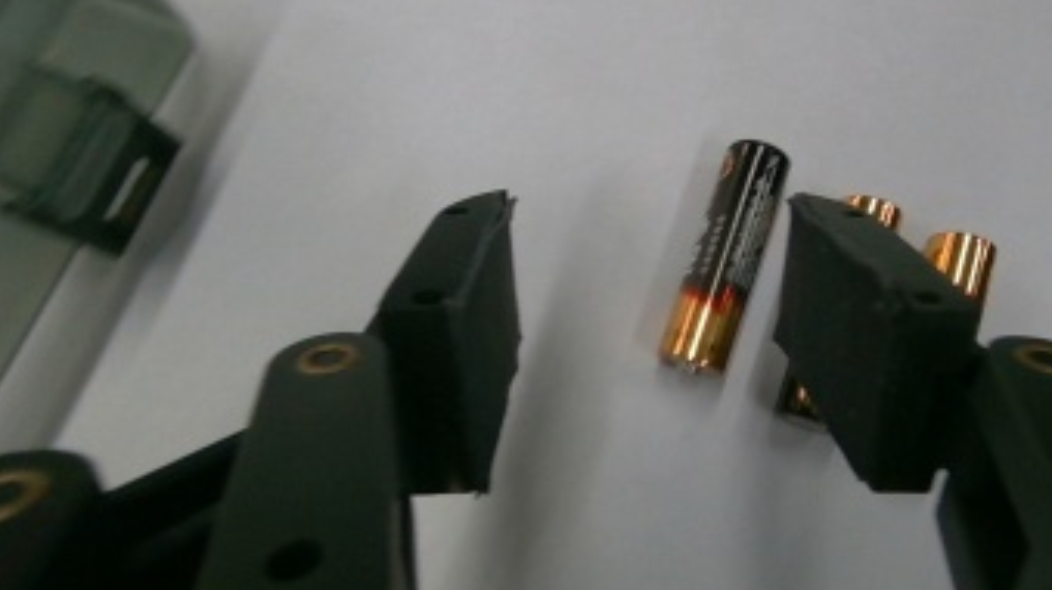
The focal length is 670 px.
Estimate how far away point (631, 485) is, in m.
0.133
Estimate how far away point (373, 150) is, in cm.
14.2
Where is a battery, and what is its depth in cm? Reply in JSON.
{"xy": [699, 333], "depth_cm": 13.5}
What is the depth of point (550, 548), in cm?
12.9
